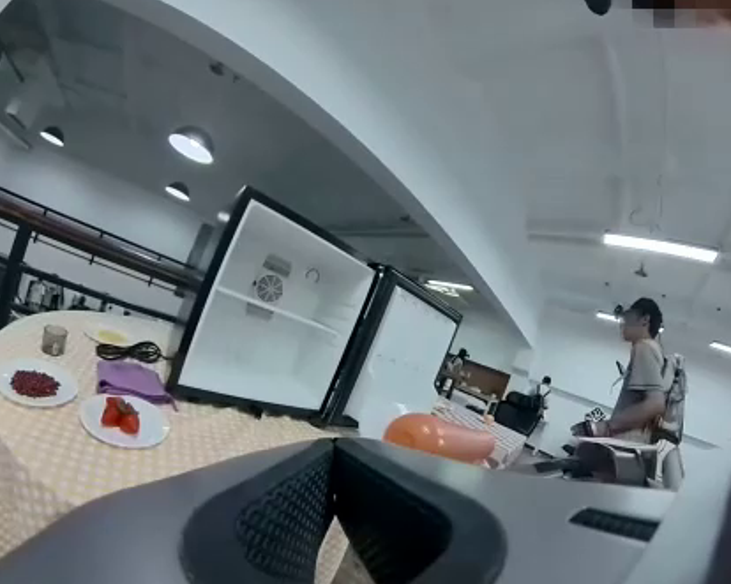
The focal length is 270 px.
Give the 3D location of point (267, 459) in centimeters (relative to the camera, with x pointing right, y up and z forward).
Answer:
(-3.3, -5.8, 7.7)

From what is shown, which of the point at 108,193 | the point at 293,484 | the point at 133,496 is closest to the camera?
the point at 133,496

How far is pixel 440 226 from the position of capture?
83.53 inches

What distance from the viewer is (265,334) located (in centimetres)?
72.2

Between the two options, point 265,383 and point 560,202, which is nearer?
point 265,383

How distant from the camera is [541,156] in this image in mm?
2349

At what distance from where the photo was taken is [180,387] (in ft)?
1.400

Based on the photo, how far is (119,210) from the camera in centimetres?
330.6

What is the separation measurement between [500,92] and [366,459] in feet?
9.097

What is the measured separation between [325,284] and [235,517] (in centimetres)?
76.9

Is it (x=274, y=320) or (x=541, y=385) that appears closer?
(x=274, y=320)

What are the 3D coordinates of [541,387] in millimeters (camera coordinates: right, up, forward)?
(3535, -1837, 4694)

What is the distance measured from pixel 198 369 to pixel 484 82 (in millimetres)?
2725

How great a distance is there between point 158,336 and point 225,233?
0.546 m

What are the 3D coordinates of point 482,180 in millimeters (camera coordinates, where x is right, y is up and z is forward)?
(1185, 1118, 2518)

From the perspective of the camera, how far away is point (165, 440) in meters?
0.312

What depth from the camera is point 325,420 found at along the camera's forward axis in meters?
0.619

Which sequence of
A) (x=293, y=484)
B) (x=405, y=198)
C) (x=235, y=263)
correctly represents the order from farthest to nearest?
1. (x=405, y=198)
2. (x=235, y=263)
3. (x=293, y=484)

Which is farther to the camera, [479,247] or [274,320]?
[479,247]

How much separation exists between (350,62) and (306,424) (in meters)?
1.877

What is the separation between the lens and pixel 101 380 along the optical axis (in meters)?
0.316

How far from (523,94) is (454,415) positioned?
2536 mm

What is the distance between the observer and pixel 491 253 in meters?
2.892
